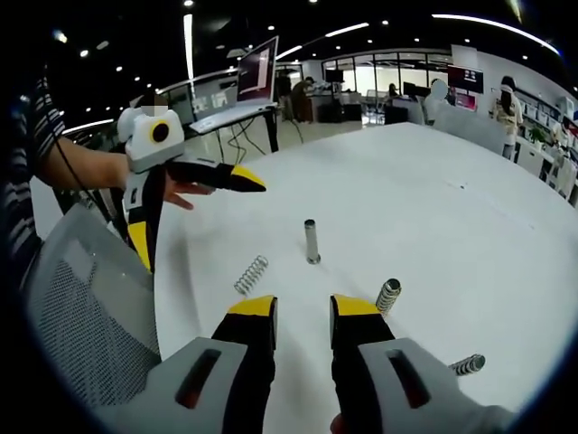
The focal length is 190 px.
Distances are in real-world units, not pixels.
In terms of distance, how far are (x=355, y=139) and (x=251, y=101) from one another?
0.41m

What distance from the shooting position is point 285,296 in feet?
0.62

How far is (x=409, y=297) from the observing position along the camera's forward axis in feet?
0.53

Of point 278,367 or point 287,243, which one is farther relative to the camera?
point 287,243

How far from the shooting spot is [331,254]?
22.8 cm

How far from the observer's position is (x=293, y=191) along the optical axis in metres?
0.37

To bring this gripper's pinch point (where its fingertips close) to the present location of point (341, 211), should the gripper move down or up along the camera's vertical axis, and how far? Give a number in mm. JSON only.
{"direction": "up", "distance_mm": 66}

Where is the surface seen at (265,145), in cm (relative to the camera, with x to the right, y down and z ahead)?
(-55.9, -120.2, 317.5)

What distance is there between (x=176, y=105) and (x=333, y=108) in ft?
14.33

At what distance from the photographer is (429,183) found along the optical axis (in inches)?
13.00

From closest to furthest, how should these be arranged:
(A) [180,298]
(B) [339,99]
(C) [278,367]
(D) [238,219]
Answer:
(C) [278,367] → (A) [180,298] → (D) [238,219] → (B) [339,99]

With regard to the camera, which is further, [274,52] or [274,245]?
[274,52]

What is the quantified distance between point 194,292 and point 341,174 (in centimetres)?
35.2

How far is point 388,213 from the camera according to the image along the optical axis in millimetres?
275

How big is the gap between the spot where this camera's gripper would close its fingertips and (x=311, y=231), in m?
0.08

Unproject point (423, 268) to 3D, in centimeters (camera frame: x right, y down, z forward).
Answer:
(14.8, 6.5, 18.3)

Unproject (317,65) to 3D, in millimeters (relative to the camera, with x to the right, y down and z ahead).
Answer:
(611, -4442, 4462)

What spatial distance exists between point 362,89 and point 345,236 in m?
5.77

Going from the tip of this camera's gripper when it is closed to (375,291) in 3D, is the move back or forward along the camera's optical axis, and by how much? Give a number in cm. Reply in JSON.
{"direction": "forward", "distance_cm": 5.1}

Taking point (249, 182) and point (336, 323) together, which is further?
point (249, 182)

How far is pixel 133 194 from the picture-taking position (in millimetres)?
144

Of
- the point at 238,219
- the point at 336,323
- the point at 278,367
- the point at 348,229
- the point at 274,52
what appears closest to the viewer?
the point at 336,323

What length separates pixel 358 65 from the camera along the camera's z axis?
4086 mm

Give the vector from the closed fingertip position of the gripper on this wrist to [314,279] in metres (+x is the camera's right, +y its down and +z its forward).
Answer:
(0.016, 0.011, 0.077)

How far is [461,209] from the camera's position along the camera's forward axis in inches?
9.90

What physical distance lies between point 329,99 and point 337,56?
171.4 cm

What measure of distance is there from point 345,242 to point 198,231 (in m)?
0.24
